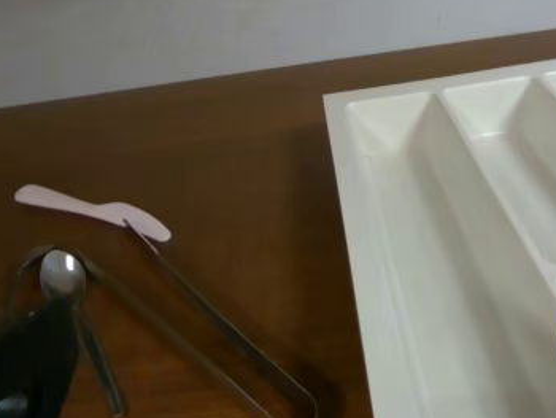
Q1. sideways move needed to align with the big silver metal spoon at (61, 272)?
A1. I'd say 0.175 m left.

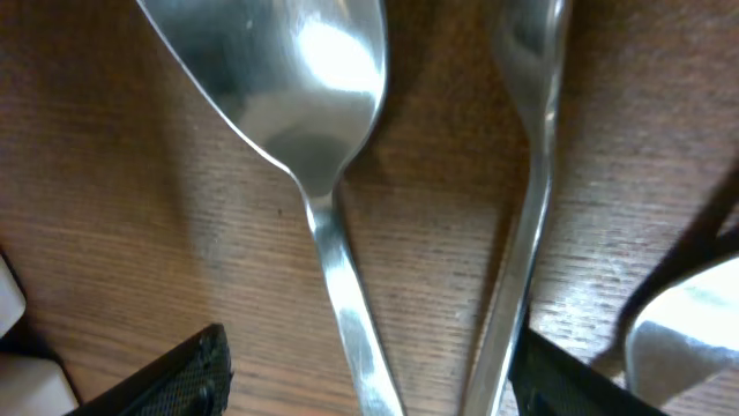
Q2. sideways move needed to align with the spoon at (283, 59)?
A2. I'd say 0.016 m left.

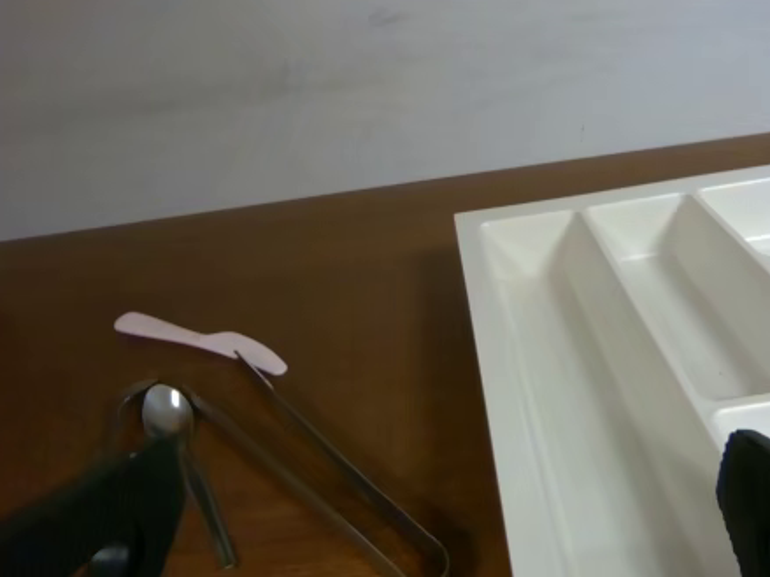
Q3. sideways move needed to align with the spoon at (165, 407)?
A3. I'd say 0.175 m left.

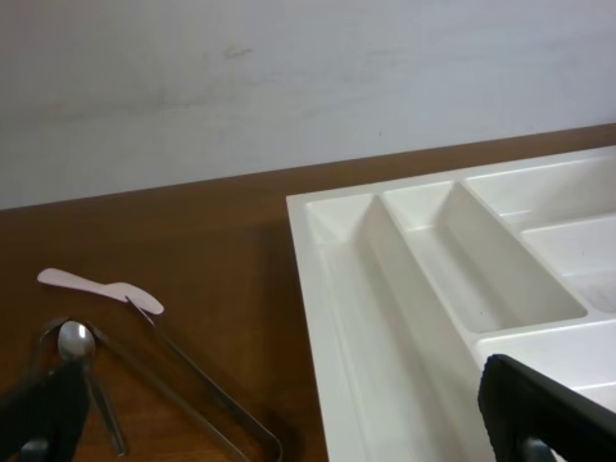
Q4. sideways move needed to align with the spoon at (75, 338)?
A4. I'd say 0.175 m left.

